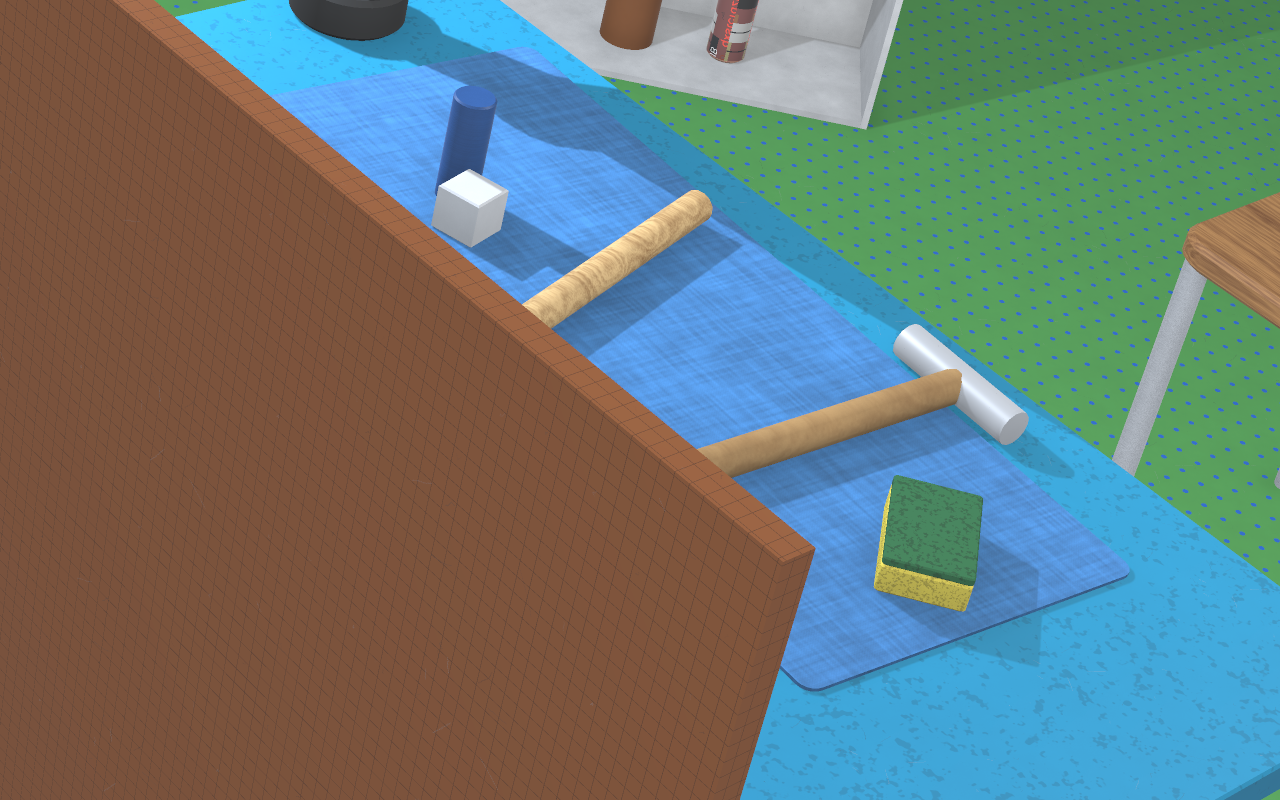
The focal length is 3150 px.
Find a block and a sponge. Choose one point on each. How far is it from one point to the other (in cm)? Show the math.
Block: pixel (469, 208), depth: about 218.4 cm
Sponge: pixel (929, 543), depth: about 198.2 cm
Difference in the image plane: about 37.4 cm
Depth difference = 218.4 - 198.2 = 20.2 cm
Total distance = sqrt(difference in the image plane^2 + depth difference^2) = sqrt(37.4^2 + 20.2^2) = 42.5 cm
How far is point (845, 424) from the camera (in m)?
2.087
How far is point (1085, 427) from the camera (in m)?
3.724
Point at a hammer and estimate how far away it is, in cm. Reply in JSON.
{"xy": [880, 410], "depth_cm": 210.6}
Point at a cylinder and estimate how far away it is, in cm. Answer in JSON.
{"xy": [467, 133], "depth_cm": 220.2}
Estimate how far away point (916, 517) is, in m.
2.002
